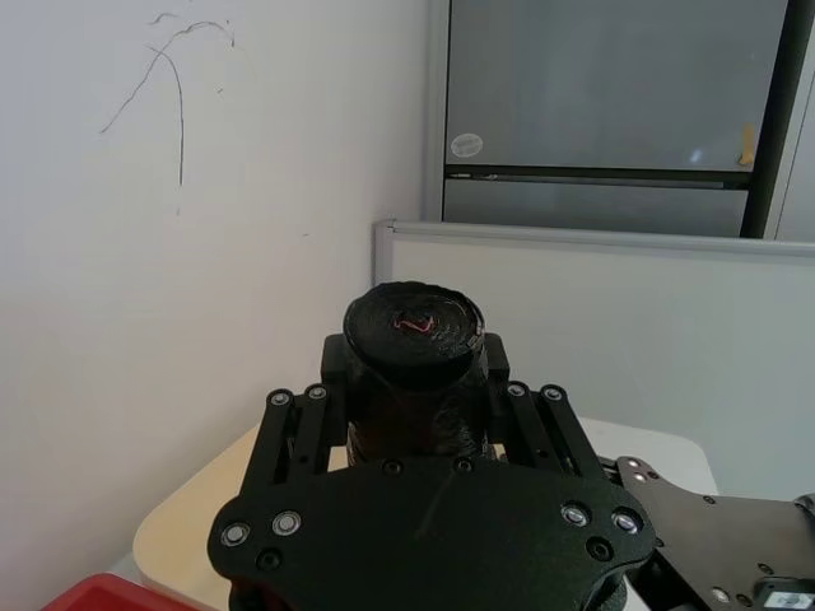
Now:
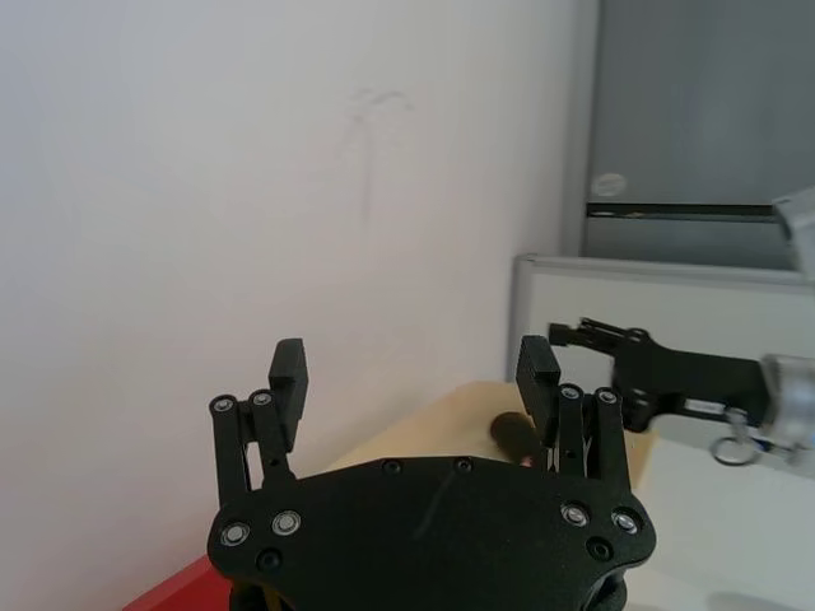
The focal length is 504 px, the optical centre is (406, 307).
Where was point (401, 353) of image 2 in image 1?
[249, 338]
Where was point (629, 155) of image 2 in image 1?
[485, 116]
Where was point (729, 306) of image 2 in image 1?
[581, 267]
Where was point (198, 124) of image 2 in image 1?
out of view
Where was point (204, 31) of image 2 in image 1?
out of view
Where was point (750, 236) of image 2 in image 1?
[594, 198]
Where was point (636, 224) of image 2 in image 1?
[492, 186]
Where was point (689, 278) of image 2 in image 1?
[545, 240]
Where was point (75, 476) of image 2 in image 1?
out of view
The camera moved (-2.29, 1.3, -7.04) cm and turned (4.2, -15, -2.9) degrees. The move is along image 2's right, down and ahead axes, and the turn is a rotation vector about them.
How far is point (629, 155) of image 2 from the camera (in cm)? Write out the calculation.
Same point in image 1: (485, 116)
Lens distortion: small
Corrected for the turn = (485, 116) rotated by (-4.2, 15, 2.9) degrees = (635, 152)
Parallax in x = 635 - 629 = 6 px, too small to triangulate
Depth by eye ≈ 112.7 cm
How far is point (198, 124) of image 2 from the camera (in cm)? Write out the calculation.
Same point in image 1: out of view, so can't triangulate
Depth by eye ≈ 38.6 cm
